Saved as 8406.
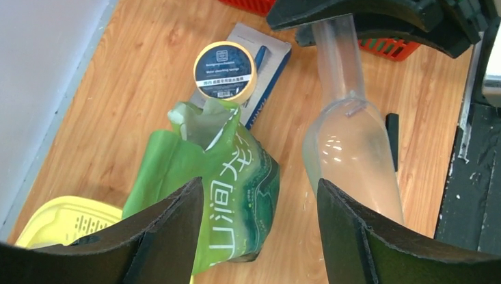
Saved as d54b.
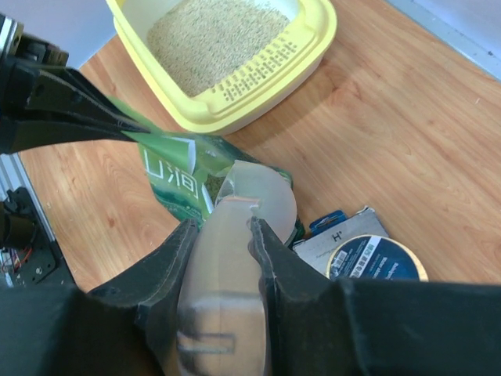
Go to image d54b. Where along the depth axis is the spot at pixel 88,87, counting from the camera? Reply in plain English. As far as I can tell, the spot at pixel 88,87 is 25.7 cm from the camera.
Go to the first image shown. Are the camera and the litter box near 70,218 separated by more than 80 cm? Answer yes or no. No.
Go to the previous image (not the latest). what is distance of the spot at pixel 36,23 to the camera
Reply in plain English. The distance between the camera and the spot at pixel 36,23 comes out to 52.8 cm.
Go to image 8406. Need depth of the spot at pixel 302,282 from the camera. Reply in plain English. The estimated depth of the spot at pixel 302,282 from the camera is 46.5 cm.
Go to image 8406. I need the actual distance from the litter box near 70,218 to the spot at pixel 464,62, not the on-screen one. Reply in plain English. The litter box near 70,218 and the spot at pixel 464,62 are 70.3 cm apart.
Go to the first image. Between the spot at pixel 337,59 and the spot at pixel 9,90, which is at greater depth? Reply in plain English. Of the spot at pixel 337,59 and the spot at pixel 9,90, the more remote from the camera is the spot at pixel 9,90.
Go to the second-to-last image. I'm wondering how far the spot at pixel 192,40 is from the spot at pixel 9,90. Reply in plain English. The spot at pixel 192,40 lies at a distance from the spot at pixel 9,90 of about 32.6 cm.
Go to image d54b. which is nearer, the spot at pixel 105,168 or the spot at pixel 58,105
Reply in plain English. Comparing the spot at pixel 105,168 and the spot at pixel 58,105, the smaller distance from the camera belongs to the spot at pixel 58,105.
